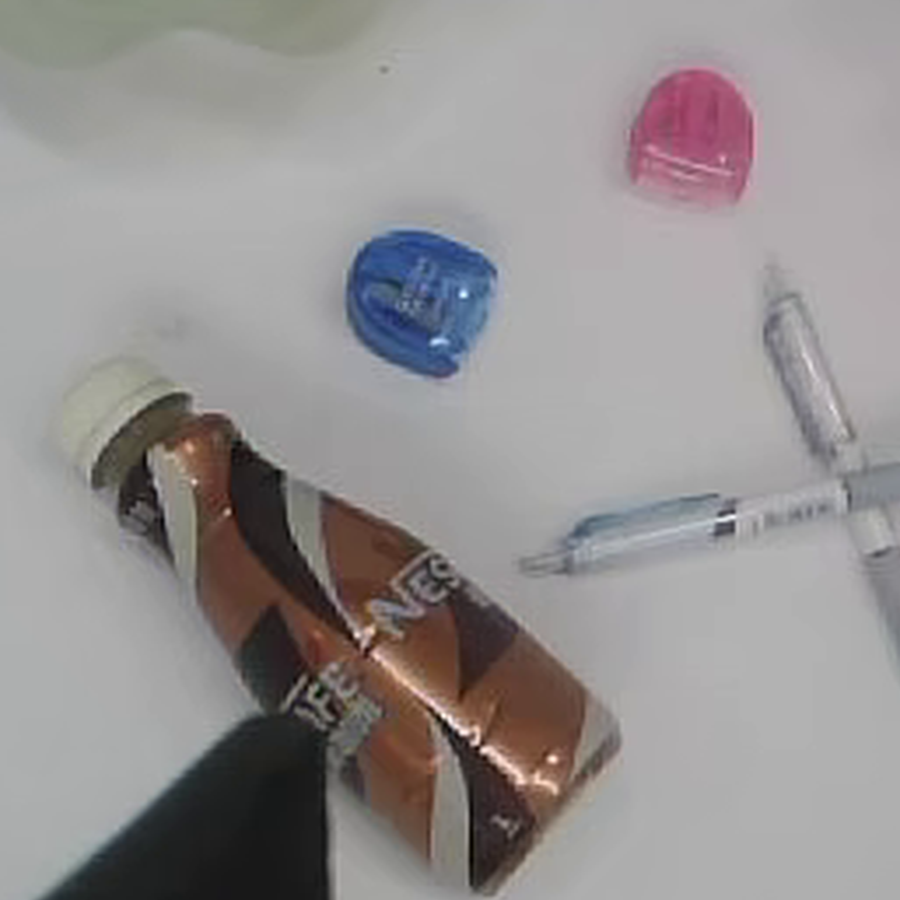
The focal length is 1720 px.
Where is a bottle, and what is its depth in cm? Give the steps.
Pixel: (457, 726)
Opposite edges: (89, 377), (552, 820)
Span in pixels = sqrt((552 - 89)^2 + (820 - 377)^2) = 641 px
Physical span ≈ 16.3 cm
Distance = focal length * physical span / span in pixels = 1720 * 16.3 / 641 = 43.7 cm
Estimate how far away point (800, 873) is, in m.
0.48
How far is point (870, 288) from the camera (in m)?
0.54
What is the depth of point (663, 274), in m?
0.53
